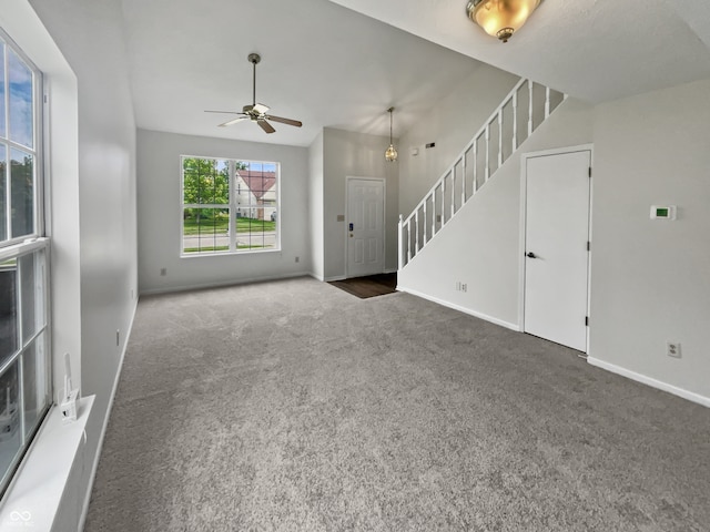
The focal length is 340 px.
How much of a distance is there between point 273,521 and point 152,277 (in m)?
5.28

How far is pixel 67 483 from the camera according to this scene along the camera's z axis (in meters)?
1.13

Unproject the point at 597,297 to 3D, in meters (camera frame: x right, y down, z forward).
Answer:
(2.19, 0.29, 3.09)

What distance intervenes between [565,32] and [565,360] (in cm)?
265

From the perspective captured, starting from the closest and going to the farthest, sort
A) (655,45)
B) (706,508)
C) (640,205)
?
(706,508)
(655,45)
(640,205)

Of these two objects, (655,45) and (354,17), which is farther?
(354,17)

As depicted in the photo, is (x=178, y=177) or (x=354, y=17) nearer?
(x=354, y=17)

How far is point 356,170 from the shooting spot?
6.75m

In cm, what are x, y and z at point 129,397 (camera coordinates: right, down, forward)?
(-167, 97, 253)

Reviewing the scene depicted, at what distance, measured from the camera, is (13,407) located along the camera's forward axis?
126 cm

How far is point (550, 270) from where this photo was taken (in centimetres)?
359

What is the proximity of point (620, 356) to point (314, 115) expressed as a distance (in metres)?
5.25

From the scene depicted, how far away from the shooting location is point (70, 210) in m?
1.50

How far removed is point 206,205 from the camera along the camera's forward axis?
20.2 feet

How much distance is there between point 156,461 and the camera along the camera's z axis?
1877 mm

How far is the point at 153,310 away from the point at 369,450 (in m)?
4.03

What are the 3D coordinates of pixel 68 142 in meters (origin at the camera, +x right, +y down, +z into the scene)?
(-1.23, -0.53, 1.47)

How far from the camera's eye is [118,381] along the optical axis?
9.00ft

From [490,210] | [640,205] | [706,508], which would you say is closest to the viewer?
[706,508]

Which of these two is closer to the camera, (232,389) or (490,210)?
(232,389)

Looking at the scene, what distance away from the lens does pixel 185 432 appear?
214cm

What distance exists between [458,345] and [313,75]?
4.00 meters

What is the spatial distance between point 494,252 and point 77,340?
3.97 metres
